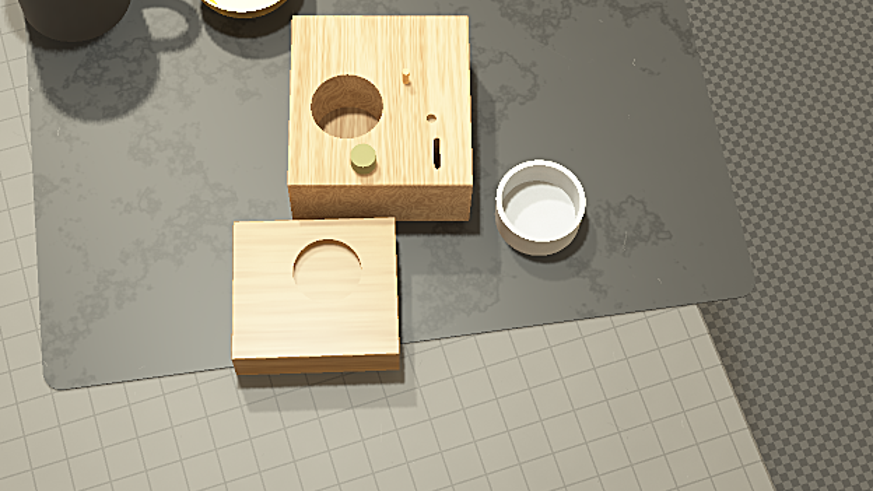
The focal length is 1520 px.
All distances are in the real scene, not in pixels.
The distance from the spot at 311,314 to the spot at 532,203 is 17.3 cm.
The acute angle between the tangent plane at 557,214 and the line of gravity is 90 degrees.
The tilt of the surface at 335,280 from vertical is 90 degrees.
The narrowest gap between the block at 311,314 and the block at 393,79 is 1.1 cm.
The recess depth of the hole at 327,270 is 0.7 cm.
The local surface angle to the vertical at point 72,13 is 0 degrees.
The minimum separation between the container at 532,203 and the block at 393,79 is 1.7 cm.
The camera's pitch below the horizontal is 67 degrees.
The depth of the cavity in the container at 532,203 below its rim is 2.3 cm.
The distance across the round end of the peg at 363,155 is 1.6 cm.
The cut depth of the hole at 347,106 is 4.5 cm.
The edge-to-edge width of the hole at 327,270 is 4.4 cm.
